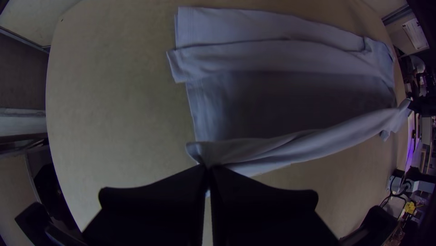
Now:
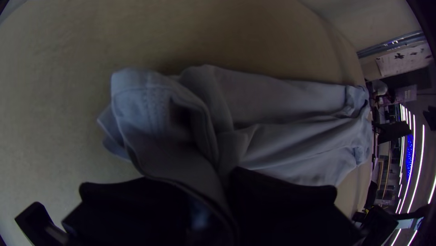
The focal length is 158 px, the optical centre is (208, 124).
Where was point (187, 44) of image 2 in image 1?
[255, 6]
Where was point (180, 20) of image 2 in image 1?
out of view
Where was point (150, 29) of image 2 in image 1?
[234, 0]
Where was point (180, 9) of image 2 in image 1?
out of view
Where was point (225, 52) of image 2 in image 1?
[274, 10]
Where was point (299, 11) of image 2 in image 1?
out of view
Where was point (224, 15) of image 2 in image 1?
out of view
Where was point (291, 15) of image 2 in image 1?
out of view
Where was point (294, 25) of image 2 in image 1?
out of view
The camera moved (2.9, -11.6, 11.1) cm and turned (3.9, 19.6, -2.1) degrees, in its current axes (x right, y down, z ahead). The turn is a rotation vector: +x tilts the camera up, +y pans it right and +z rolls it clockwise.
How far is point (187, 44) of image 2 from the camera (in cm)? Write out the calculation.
Match in image 1: (255, 6)
Lens distortion: too large to triangulate
Depth ≈ 12.1 cm
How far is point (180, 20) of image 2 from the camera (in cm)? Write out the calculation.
Match in image 1: out of view, so can't triangulate
Depth ≈ 12.0 cm
